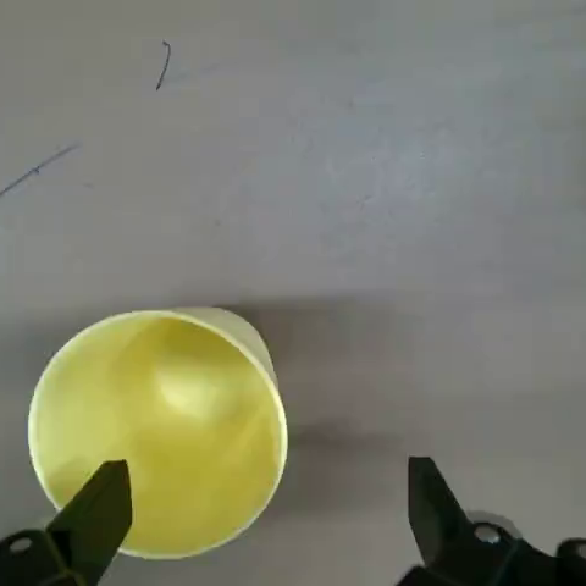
The yellow IKEA cup at (x=164, y=391) within 5 centimeters of the fingers' ends? Write 1 for yes and 0 for no.
Answer: 0
